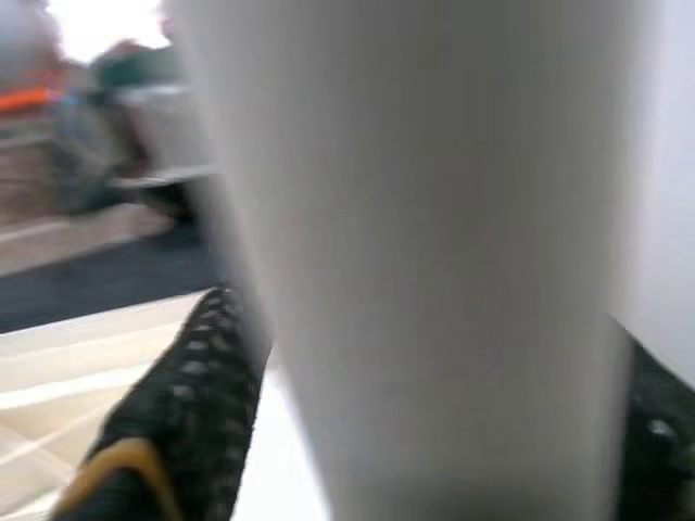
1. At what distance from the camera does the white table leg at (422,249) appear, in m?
0.051 m
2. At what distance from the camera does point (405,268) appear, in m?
0.052 m
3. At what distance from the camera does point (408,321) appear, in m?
0.055 m
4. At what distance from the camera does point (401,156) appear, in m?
0.047 m
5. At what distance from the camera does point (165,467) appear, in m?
0.062 m
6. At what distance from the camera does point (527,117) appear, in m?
0.046 m
